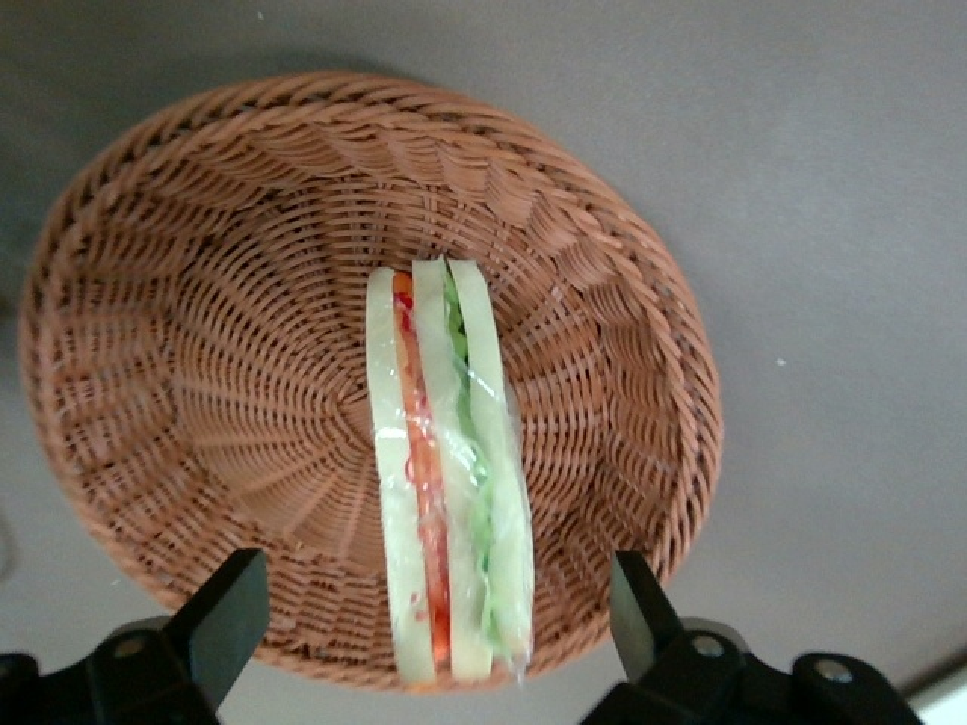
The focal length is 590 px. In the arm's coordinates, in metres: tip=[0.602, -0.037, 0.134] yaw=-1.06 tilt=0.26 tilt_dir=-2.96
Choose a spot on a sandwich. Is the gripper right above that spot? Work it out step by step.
Sandwich: pixel (444, 499)
Spot straight below the gripper: (460, 479)
Offset right in the image ≈ -0.004 m
Offset up in the image ≈ -0.006 m
Image right, in the arm's axes = (cos(yaw), sin(yaw)) = (cos(-1.06), sin(-1.06)) = (0.489, -0.872)
Image up, in the arm's axes = (-sin(yaw), cos(yaw)) = (0.872, 0.489)
Move = offset right × image right + offset up × image up = -0.004 × (0.489, -0.872) + (-0.006) × (0.872, 0.489) = (-0.007, 0.001) m
New position = tip + move = (0.602, -0.037) + (-0.007, 0.001) = (0.595, -0.036) m
Length of the move = √((-0.007)² + 0.001²) = 0.007 m
Lined up (within 0.02 m)? 0.007 < 0.02, so yes
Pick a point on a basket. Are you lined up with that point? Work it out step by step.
Basket: pixel (180, 348)
Spot straight below the gripper: (460, 479)
Offset right in the image ≈ -0.144 m
Offset up in the image ≈ 0.014 m
Image right, in the arm's axes = (cos(yaw), sin(yaw)) = (cos(-1.06), sin(-1.06)) = (0.489, -0.872)
Image up, in the arm's axes = (-sin(yaw), cos(yaw)) = (0.872, 0.489)
Move = offset right × image right + offset up × image up = -0.144 × (0.489, -0.872) + 0.014 × (0.872, 0.489) = (-0.058, 0.132) m
New position = tip + move = (0.602, -0.037) + (-0.058, 0.132) = (0.544, 0.095) m
Length of the move = √((-0.058)² + 0.132²) = 0.144 m
Lined up (within 0.02 m)? 0.144 ≥ 0.02, so no
